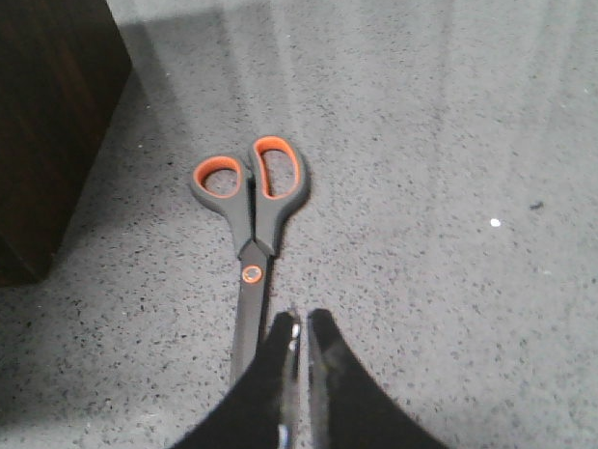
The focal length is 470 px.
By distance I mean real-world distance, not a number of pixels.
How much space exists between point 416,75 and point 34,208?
0.948 ft

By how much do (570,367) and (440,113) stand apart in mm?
196

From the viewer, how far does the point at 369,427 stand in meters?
0.068

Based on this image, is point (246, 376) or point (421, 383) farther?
point (421, 383)

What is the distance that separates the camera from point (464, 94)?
353mm

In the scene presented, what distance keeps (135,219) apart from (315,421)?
0.820 feet

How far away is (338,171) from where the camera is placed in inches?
12.39

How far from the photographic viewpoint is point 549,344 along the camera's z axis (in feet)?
0.712

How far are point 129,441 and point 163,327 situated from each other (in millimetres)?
56

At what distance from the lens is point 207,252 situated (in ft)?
0.924

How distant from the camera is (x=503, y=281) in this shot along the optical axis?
9.53 inches

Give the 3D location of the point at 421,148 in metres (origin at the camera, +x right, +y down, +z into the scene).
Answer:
(0.083, -0.052, 0.319)

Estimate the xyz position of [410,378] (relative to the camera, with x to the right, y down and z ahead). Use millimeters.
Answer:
(50, 70, 215)

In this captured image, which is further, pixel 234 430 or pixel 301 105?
pixel 301 105

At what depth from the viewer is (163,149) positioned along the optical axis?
0.356 m

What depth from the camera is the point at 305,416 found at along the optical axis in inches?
3.92

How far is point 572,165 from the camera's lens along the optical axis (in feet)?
0.950

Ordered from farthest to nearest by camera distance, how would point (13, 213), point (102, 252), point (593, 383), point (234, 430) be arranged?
1. point (102, 252)
2. point (13, 213)
3. point (593, 383)
4. point (234, 430)

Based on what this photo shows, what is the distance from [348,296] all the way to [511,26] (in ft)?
1.010

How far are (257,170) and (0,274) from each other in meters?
0.161

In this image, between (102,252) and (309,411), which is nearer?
(309,411)

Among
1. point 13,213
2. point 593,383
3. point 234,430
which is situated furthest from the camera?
point 13,213

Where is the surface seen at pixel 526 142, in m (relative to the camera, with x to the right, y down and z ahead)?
(0.148, -0.053, 0.308)
